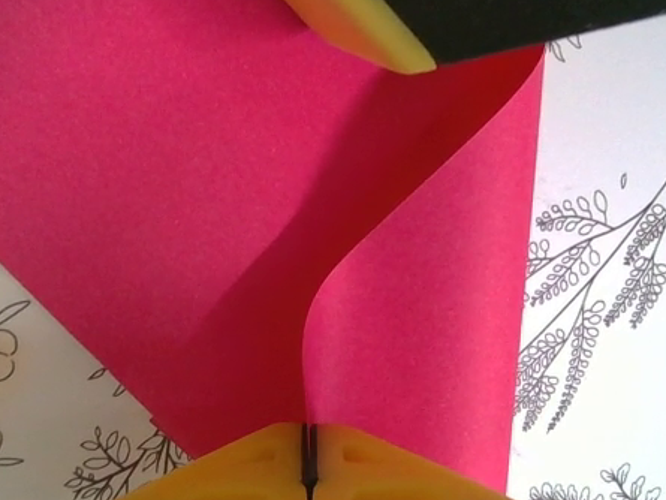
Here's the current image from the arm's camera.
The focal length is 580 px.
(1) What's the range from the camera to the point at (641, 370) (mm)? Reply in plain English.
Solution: 129 mm.
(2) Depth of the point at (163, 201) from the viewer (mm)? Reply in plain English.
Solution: Approximately 94 mm.
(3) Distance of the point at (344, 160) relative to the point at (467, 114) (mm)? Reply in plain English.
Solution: My estimate is 24 mm.
